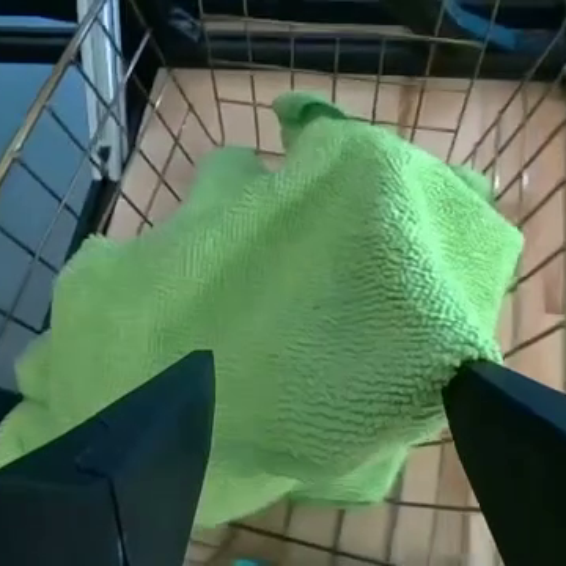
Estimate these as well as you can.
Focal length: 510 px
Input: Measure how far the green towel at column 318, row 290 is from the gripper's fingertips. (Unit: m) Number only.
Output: 0.031
